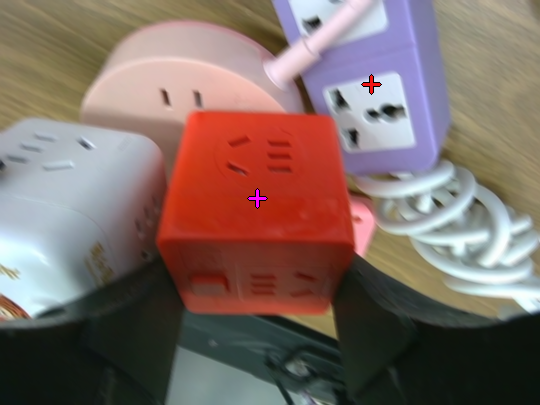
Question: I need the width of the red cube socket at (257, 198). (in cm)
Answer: I'd put it at 5.7 cm.

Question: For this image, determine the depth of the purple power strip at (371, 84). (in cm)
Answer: I'd say 12.7 cm.

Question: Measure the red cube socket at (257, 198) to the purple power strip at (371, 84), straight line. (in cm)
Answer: I'd say 6.5 cm.

